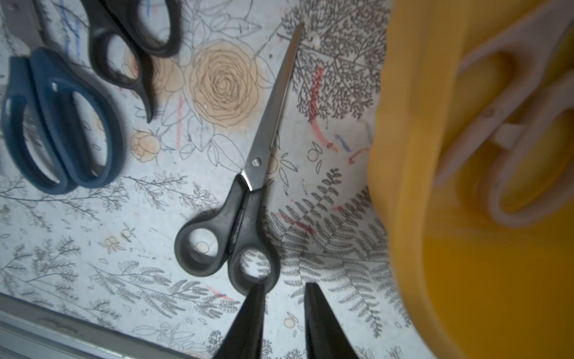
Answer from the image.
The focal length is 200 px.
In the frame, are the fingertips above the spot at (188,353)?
Yes.
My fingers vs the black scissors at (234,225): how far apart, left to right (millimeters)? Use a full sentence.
Lining my fingers up with the black scissors at (234,225) takes a sideways move of 29mm to the left.
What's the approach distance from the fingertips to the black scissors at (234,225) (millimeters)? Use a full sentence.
The approach depth from the fingertips to the black scissors at (234,225) is about 27mm.
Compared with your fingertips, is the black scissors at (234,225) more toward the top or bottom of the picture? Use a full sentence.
The black scissors at (234,225) is closer to the top edge than the fingertips.
